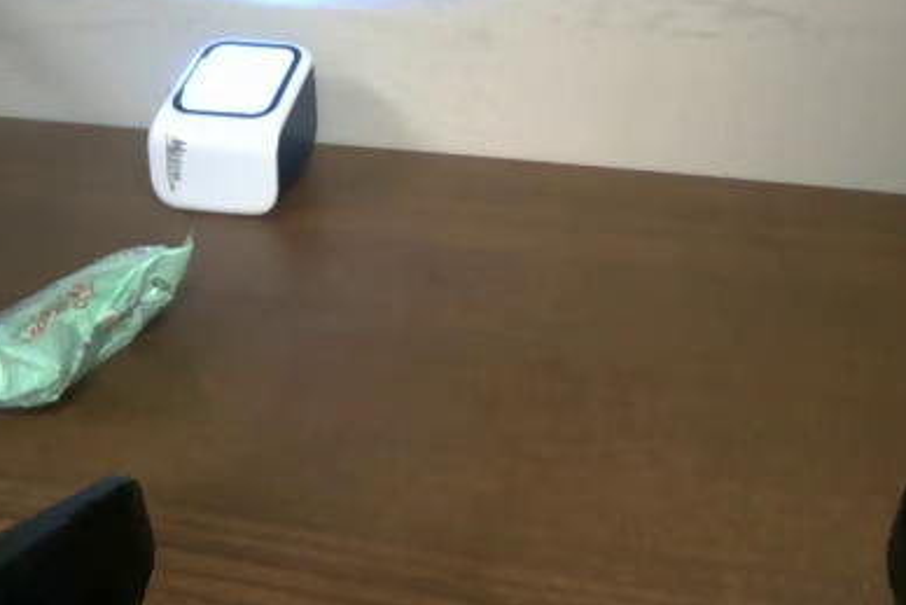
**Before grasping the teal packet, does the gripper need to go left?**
yes

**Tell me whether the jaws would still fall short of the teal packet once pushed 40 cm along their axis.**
no

